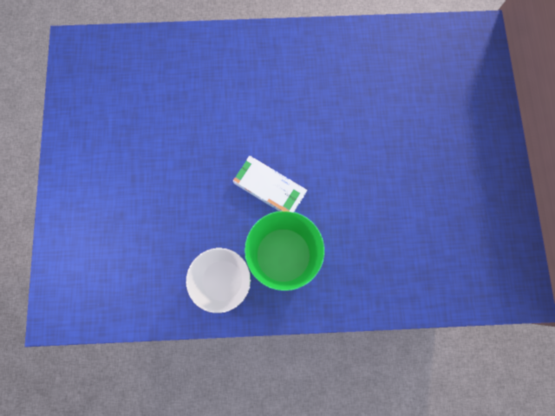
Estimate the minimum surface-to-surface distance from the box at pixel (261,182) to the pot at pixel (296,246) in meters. 0.02 metres
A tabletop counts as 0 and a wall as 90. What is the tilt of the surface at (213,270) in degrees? 0°
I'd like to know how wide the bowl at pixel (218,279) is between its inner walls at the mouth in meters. 0.12 metres
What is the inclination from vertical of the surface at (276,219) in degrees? 8°
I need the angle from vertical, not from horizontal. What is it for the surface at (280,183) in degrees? 90°
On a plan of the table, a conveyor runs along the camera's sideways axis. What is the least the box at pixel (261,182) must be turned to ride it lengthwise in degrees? 32°
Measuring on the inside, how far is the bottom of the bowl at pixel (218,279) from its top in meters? 0.05 metres
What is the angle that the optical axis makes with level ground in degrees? 78°
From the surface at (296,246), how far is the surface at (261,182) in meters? 0.15 metres
